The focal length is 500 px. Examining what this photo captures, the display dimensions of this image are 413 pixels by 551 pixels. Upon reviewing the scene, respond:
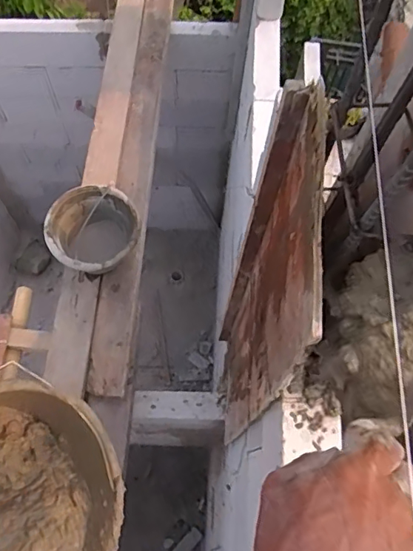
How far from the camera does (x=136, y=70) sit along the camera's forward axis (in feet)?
5.779

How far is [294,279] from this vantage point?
57.2 cm

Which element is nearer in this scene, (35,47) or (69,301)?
(69,301)

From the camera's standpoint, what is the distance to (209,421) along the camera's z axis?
148.6 centimetres

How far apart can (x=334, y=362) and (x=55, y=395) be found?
0.305m

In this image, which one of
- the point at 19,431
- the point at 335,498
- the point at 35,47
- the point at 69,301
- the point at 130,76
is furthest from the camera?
the point at 35,47

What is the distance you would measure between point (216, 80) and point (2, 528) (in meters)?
2.008

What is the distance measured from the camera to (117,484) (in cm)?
57.2

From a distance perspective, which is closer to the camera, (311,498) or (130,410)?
(311,498)

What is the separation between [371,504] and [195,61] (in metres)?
2.098

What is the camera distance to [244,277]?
1.070 meters

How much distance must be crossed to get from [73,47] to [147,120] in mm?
607

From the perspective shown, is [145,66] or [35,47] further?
[35,47]

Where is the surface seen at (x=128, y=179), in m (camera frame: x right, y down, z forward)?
(-0.257, -0.316, 1.587)

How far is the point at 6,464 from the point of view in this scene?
563mm

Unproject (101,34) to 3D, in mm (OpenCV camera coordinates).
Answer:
(-434, -996, 1941)

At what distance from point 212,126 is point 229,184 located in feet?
1.669

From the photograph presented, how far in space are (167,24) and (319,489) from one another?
1955 millimetres

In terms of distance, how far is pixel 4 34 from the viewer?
1923 mm

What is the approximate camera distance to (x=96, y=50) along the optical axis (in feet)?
6.628

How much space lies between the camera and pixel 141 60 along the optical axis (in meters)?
1.759

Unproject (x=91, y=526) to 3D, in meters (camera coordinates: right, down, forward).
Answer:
(-0.131, 0.281, 0.575)

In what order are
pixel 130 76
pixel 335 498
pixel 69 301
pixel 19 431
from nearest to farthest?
pixel 335 498
pixel 19 431
pixel 69 301
pixel 130 76
